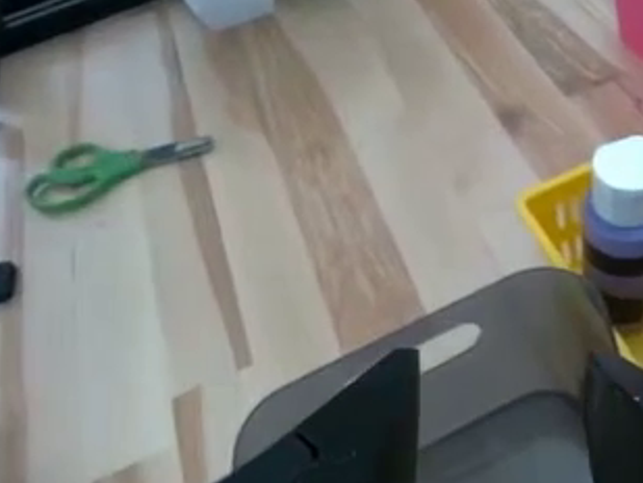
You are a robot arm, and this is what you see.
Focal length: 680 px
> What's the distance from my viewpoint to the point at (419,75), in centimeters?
Around 44.9cm
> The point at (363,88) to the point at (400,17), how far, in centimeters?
Around 7.6cm
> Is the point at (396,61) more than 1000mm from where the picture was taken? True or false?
False
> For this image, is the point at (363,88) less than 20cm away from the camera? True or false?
False
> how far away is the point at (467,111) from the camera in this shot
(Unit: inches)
Around 16.3in
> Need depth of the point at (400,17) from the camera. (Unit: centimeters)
Around 49.3cm
